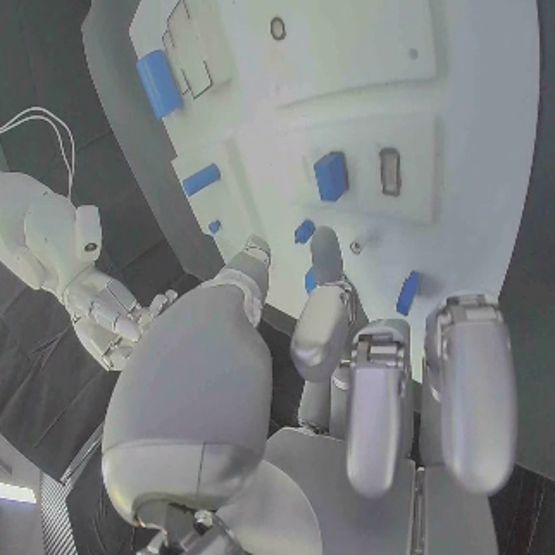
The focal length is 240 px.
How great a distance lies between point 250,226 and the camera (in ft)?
0.882

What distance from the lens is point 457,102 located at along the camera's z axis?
82 millimetres

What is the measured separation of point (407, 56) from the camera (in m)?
0.083

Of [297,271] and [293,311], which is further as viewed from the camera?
[293,311]

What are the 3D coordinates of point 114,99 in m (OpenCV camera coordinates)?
(-0.354, -0.313, 0.393)

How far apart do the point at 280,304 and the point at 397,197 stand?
0.809ft

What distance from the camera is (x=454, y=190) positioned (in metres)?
0.105

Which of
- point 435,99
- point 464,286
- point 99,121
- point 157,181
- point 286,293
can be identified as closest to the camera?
point 435,99

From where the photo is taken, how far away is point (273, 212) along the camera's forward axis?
0.792 ft

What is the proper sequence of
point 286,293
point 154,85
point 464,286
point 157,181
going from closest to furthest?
point 464,286 → point 154,85 → point 286,293 → point 157,181

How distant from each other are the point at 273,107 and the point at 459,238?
0.149 m

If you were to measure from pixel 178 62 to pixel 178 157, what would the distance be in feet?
0.415

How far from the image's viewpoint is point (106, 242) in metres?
0.914

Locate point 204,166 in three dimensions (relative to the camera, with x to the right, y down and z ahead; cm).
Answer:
(-8.7, -10.6, 26.3)

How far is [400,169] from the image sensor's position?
119 millimetres

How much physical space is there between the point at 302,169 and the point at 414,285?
10.9 centimetres

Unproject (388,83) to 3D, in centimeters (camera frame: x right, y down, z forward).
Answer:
(5.7, -8.4, 10.1)

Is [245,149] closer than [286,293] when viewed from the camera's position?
Yes

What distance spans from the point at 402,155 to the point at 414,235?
47mm

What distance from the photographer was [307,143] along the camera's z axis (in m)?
0.159

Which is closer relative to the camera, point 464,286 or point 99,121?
point 464,286

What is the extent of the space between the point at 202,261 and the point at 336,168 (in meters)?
0.461

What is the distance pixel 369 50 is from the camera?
9.4 cm
